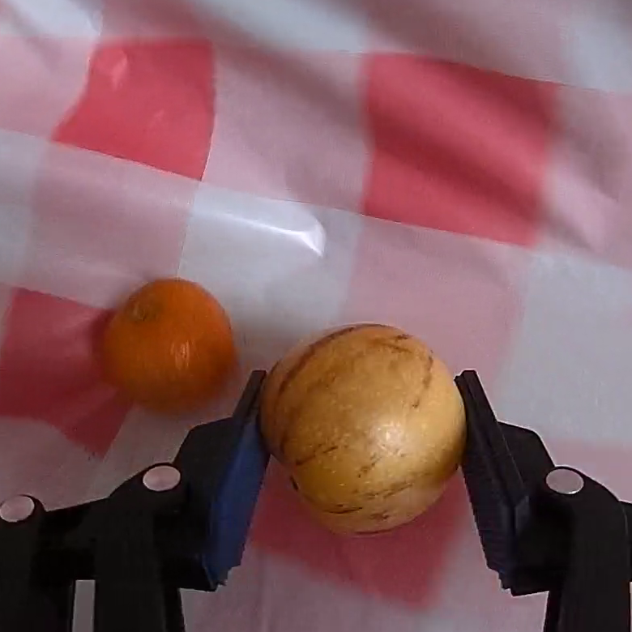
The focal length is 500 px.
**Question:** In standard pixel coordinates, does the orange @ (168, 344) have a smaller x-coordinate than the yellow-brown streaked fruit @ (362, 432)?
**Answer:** yes

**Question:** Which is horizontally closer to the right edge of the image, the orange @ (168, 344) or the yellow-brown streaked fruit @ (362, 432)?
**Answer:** the yellow-brown streaked fruit

